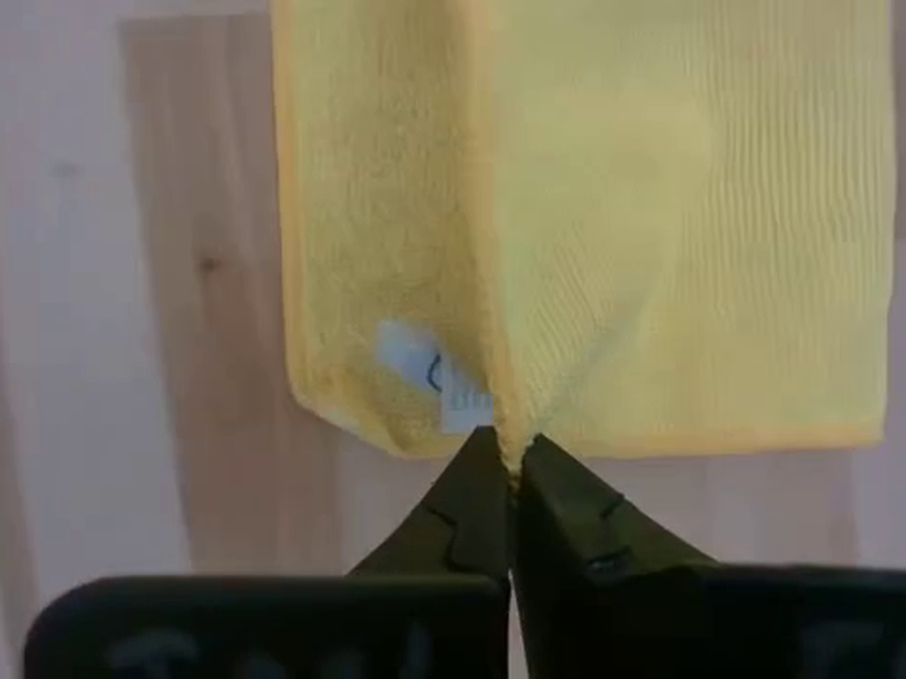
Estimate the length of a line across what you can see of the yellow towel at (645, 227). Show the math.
Actual size ≈ 14.9 cm
Opposite edges: (282, 227), (889, 227)
Apparent size = 889 - 282 = 607 px
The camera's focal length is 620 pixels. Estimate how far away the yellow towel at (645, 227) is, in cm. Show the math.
Distance = focal length · actual size / apparent size = 620 · 14.9 / 607 = 15.2 cm
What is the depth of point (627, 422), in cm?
14.4
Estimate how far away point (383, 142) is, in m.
0.141
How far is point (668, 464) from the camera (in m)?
0.161
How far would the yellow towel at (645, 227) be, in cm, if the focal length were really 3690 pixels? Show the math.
Distance = focal length · actual size / apparent size = 3690 · 14.9 / 607 = 90.6 cm
